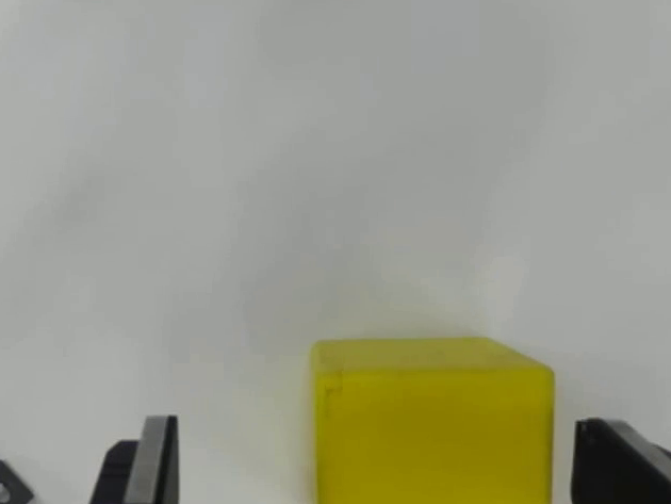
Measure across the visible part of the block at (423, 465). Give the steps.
True size: about 5.0 cm
Edge pixels: (315, 467), (552, 463)
Size in the image = sqrt((552 - 315)^2 + (467 - 463)^2) = 237 px
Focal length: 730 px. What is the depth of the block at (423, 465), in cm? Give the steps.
Distance from the camera = focal length * true size / size in the image = 730 * 5.0 / 237 = 15.4 cm
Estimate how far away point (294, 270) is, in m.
0.201
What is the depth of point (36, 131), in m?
0.202
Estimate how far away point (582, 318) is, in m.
0.196
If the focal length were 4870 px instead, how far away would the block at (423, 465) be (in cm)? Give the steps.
Distance from the camera = focal length * true size / size in the image = 4870 * 5.0 / 237 = 102.7 cm
